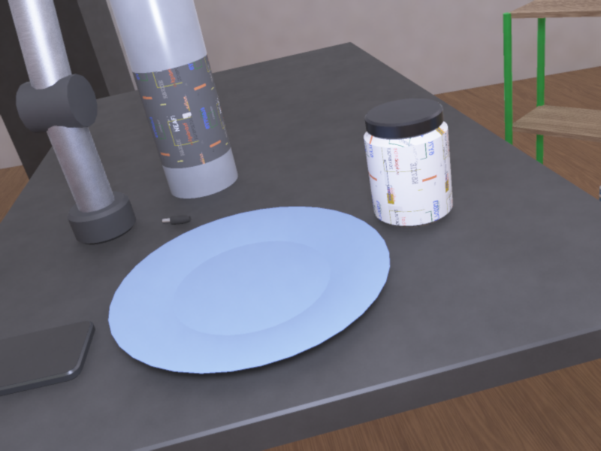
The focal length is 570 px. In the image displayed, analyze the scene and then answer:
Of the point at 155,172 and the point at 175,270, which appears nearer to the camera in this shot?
the point at 175,270

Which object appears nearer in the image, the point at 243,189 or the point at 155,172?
the point at 243,189

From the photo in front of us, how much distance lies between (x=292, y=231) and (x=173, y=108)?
0.689 feet

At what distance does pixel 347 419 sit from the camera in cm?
38.0

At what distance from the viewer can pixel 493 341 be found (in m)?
0.389

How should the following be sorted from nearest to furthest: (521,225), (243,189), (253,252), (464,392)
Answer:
(464,392) < (521,225) < (253,252) < (243,189)

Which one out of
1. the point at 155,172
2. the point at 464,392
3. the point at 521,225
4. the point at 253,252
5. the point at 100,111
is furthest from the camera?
the point at 100,111

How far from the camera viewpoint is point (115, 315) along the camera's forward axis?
0.477m

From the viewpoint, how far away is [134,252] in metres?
0.600

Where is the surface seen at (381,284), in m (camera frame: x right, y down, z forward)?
(0.063, 0.046, 0.445)

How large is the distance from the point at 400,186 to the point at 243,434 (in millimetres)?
257

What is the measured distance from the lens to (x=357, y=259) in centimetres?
48.9

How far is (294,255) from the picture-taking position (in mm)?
527

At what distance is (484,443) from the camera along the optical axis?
138.6 cm

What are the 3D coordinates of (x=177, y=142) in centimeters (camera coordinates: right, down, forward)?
(-14.2, -9.6, 66.4)

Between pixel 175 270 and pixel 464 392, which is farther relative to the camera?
pixel 175 270

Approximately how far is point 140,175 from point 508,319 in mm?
561

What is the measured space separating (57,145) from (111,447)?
1.128 feet

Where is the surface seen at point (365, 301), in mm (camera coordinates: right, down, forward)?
(49, 57, 431)

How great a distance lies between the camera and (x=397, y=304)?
0.443 m

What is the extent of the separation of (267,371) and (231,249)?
180mm

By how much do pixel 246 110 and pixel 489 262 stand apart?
2.030 feet

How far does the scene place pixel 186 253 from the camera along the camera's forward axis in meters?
0.556
